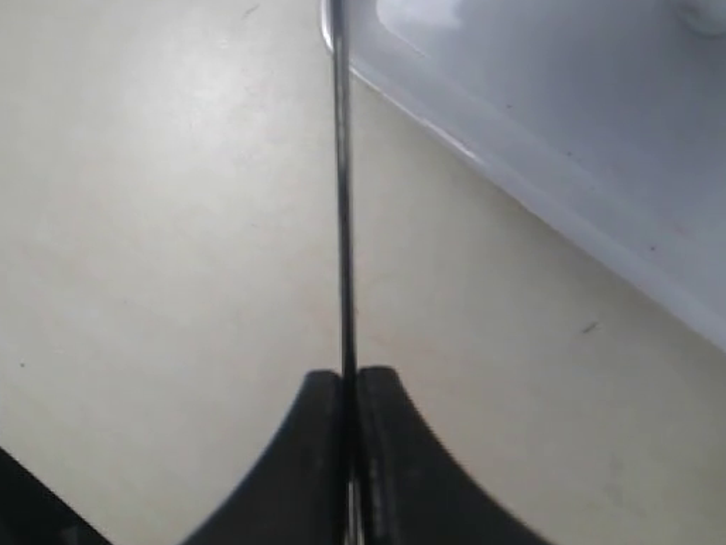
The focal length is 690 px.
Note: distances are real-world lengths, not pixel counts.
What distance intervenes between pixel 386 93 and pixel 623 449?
13.2 centimetres

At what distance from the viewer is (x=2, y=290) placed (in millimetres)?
345

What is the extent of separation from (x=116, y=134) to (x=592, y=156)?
0.21 metres

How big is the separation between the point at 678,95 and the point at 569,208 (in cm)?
4.2

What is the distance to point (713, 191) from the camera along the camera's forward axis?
0.616 feet

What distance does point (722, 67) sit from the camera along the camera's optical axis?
0.614 ft

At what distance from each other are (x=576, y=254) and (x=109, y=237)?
203mm

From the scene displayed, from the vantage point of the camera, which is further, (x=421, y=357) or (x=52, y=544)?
(x=52, y=544)

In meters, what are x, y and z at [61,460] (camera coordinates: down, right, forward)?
(0.085, -0.136, 0.317)

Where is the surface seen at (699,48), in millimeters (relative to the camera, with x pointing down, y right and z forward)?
(-61, 91, 190)

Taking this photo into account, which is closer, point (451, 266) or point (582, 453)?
point (582, 453)

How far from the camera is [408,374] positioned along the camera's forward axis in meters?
0.23

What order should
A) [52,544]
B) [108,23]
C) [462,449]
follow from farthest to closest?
1. [52,544]
2. [108,23]
3. [462,449]

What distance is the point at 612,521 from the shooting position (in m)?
0.20

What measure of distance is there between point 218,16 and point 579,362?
0.19m

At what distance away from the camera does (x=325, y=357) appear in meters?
0.25

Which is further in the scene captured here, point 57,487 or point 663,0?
point 57,487

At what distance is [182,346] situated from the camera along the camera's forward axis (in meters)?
0.28

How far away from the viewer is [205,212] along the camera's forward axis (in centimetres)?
28.0

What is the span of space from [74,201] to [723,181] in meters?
0.27

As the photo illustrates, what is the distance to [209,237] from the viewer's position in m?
0.28

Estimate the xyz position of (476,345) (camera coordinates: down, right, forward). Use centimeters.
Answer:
(2.3, 3.6, 22.1)

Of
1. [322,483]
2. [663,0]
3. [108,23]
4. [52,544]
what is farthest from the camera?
[52,544]
